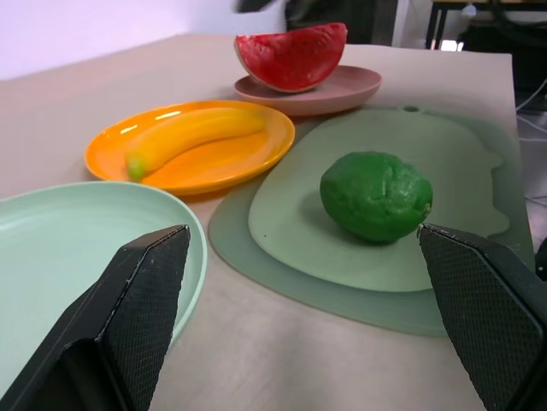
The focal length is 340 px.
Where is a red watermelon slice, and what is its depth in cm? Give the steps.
Position in the image: (291, 62)
Endpoints: (244, 67), (342, 53)
Size in the image = sqrt((342 - 244)**2 + (67 - 53)**2) = 99 px
Physical size ~ 13.2 cm
Depth = focal length * physical size / size in the image = 340 * 13.2 / 99 = 45.3 cm
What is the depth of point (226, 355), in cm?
15.9
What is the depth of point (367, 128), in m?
0.357
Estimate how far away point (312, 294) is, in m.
0.184
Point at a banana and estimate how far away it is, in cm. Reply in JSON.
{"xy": [189, 130], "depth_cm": 33.4}
